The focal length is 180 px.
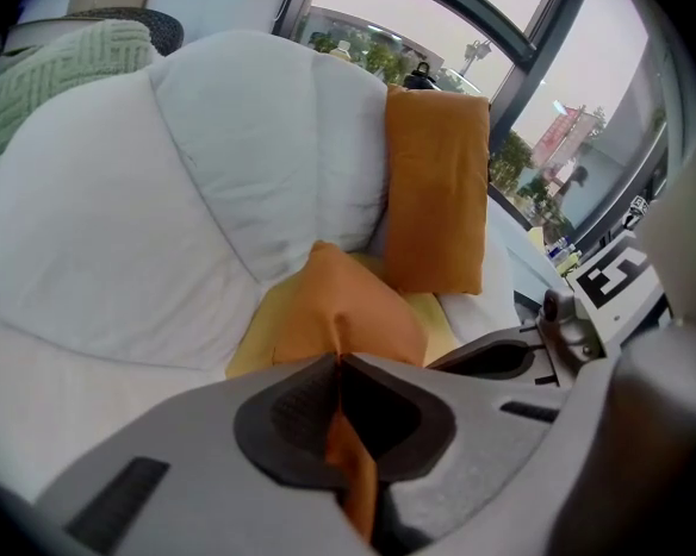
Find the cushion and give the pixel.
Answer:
(343,305)

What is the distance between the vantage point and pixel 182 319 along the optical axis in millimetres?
130

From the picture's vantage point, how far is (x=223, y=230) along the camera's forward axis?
0.184m

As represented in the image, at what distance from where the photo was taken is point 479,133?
18.8cm

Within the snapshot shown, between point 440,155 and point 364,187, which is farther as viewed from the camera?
point 364,187

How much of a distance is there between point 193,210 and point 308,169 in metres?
0.162

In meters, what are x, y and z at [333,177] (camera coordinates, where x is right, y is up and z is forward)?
(-0.023, 0.162, 0.264)

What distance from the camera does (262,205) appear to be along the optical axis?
0.205 m

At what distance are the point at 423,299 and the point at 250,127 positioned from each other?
1.292 ft

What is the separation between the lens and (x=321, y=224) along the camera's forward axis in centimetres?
29.7

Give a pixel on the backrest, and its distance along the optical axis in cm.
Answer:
(258,170), 18.1 cm

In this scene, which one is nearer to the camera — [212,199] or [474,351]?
[474,351]

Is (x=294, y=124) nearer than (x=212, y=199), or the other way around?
(x=212, y=199)

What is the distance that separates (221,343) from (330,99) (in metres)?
0.376

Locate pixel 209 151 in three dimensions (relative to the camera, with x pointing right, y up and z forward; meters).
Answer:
(-0.147, 0.134, 0.134)

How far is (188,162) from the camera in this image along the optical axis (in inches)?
4.90

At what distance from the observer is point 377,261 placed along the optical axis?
1.164 feet

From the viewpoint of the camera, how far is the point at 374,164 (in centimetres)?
27.7

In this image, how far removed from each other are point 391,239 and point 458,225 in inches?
4.25
